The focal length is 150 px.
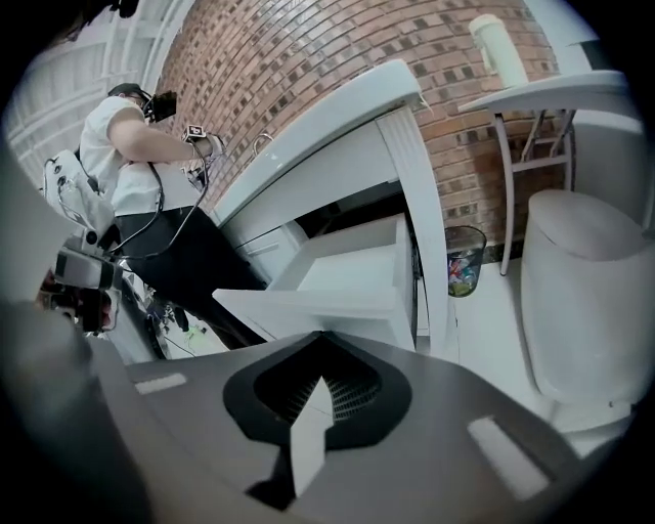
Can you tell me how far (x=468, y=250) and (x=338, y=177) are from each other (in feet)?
2.198

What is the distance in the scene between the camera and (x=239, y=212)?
37.9 centimetres

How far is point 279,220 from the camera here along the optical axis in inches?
13.71

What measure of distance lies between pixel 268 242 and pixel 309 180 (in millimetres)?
229

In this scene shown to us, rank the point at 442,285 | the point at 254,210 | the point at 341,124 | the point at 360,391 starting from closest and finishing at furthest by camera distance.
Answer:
the point at 360,391, the point at 341,124, the point at 442,285, the point at 254,210

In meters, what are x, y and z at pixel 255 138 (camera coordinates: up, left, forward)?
(0.690, 0.426, 0.725)

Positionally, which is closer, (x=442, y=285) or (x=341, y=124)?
(x=341, y=124)

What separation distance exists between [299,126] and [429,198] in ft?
0.717

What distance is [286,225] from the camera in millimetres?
377

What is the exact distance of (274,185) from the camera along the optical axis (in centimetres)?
28.9

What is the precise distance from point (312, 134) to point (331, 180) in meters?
0.079

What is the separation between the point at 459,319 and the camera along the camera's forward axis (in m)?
0.488

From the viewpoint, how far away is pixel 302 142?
19.9 cm

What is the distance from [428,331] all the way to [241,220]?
64.5cm

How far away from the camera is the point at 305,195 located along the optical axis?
0.282m

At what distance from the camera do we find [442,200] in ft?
1.904

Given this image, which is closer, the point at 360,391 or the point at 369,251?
the point at 360,391

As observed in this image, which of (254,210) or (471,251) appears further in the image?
(471,251)

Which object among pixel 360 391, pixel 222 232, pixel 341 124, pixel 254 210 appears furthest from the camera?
pixel 222 232

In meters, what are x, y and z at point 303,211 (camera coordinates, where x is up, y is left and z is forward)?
(0.092, 0.050, 0.306)

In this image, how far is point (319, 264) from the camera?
1.245ft

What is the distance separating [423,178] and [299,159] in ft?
0.647

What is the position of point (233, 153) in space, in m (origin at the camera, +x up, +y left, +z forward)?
(0.688, 0.627, 0.819)
